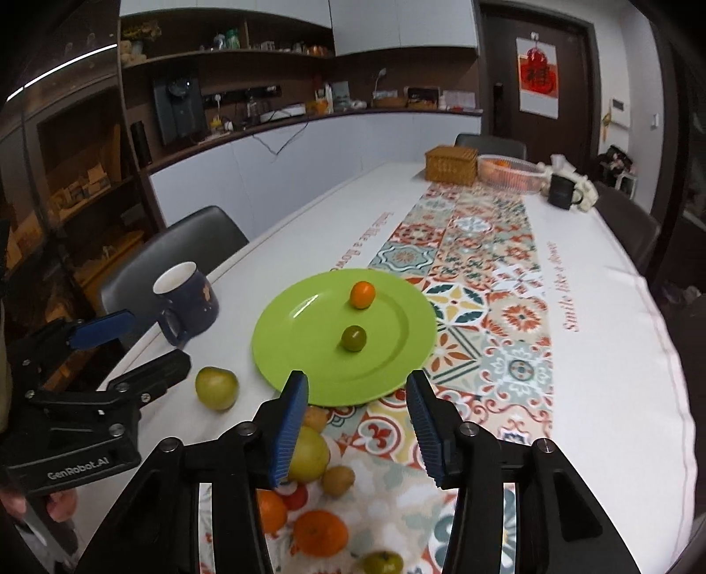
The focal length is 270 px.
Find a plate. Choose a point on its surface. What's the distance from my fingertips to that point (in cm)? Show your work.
Where the fingertips would meet: at (359, 379), depth ~ 12.9 cm
Plate: at (300, 327), depth ~ 34.1 cm
Forward = object depth - fingertip depth = 34.1 - 12.9 = 21.2 cm
Right of the fingertips ~ -7.3 cm
Down from the fingertips ~ -0.6 cm
Straight-line distance = sqrt(forward**2 + right**2 + down**2) = sqrt(21.2**2 + (-7.3)**2 + (-0.6)**2) = 22.4 cm
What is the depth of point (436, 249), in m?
0.466
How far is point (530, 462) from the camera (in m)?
0.063
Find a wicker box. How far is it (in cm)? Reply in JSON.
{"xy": [449, 164], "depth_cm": 73.1}
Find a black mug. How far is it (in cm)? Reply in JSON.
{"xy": [187, 296], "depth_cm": 31.9}
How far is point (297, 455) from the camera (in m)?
0.181
